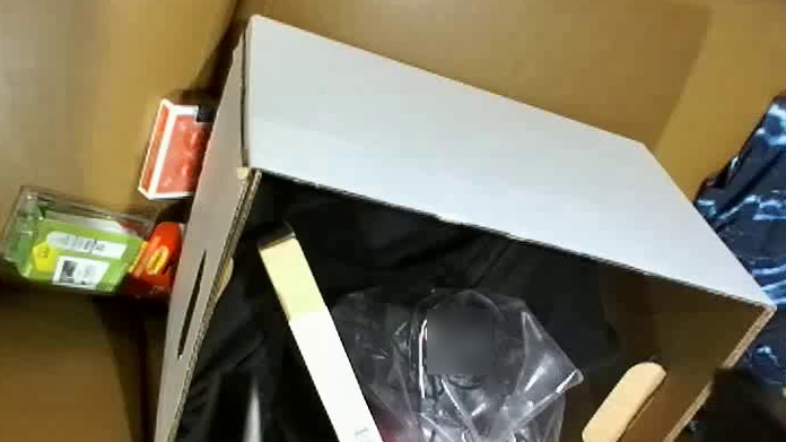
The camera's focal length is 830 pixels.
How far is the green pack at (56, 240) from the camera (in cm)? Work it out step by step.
Real size ≈ 11.9 cm
Endpoints: (5, 225), (134, 265)
Size in the image = √((134 - 5)² + (265 - 225)²) = 135 px
Depth = focal length × real size / size in the image = 830 × 11.9 / 135 = 73.2 cm
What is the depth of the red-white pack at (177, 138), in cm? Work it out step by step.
Real size ≈ 9.1 cm
Endpoints: (162, 200), (187, 104)
Size in the image = √((187 - 162)² + (200 - 104)²) = 99 px
Depth = focal length × real size / size in the image = 830 × 9.1 / 99 = 76.3 cm
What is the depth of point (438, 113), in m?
0.66
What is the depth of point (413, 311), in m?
0.62
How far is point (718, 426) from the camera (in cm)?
15.7
